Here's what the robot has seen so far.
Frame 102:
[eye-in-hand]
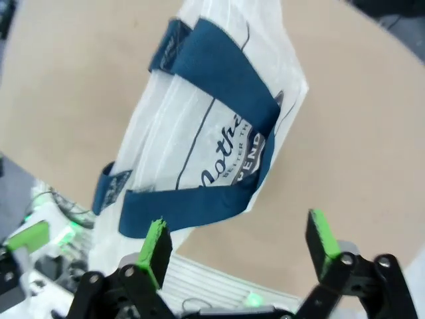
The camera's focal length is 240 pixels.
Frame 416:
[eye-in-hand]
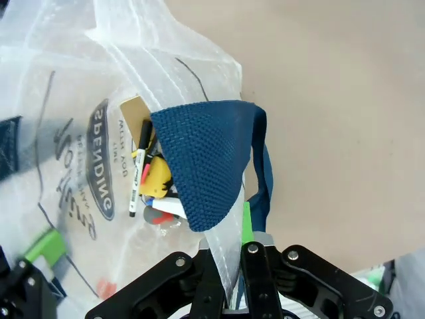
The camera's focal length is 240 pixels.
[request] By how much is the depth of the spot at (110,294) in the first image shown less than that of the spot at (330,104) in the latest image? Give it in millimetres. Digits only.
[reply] 244
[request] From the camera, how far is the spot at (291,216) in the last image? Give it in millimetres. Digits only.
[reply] 375
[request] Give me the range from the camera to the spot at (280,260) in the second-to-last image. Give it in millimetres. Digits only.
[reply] 451
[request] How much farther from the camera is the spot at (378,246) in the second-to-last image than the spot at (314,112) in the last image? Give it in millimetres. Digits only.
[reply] 62
